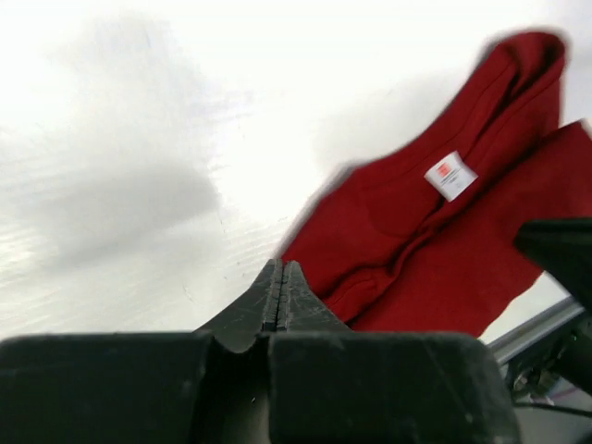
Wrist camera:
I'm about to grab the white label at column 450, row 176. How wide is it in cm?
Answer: 2.6 centimeters
